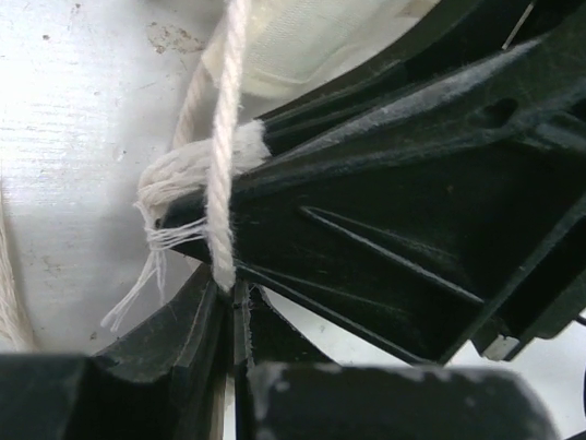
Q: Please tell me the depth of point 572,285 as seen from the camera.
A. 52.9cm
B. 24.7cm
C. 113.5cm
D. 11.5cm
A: D.
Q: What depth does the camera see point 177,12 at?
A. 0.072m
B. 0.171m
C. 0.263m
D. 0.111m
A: B.
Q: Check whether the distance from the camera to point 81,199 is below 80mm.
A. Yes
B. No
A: B.
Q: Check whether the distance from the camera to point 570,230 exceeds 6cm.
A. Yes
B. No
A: A.
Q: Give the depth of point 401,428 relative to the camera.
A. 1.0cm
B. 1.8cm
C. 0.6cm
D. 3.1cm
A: D.
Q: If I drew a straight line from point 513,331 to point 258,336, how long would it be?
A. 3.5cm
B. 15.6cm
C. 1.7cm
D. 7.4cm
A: D.
